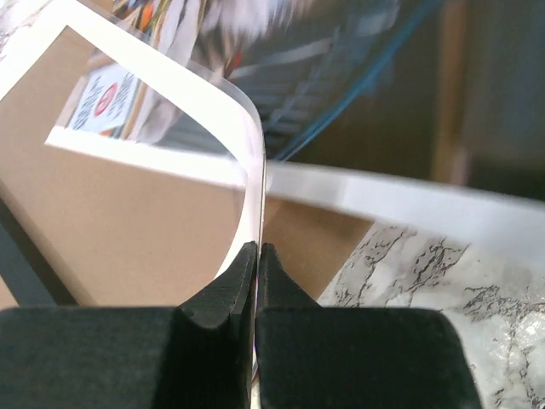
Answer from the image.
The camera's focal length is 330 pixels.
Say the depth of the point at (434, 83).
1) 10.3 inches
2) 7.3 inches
2) 7.3 inches
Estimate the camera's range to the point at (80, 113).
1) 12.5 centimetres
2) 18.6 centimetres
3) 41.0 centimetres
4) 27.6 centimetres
4) 27.6 centimetres
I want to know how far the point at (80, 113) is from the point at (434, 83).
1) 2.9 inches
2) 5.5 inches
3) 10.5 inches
3) 10.5 inches
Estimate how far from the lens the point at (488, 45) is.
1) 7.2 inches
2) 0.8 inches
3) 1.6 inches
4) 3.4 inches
1) 7.2 inches
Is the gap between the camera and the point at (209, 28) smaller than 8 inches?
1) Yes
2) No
2) No
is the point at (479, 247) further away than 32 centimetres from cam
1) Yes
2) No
2) No
